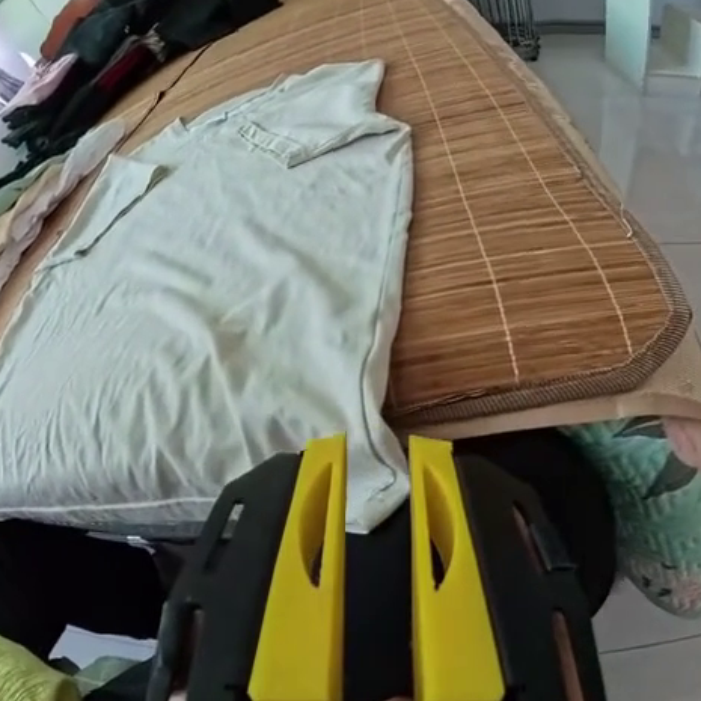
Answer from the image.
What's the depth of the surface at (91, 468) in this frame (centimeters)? 29.3 cm
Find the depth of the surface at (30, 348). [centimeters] 45.8 cm
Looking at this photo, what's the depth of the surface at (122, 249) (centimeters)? 51.2 cm
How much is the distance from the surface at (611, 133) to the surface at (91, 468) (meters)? 1.705 m
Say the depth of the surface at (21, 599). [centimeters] 36.0 cm
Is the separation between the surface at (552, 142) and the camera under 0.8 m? Yes
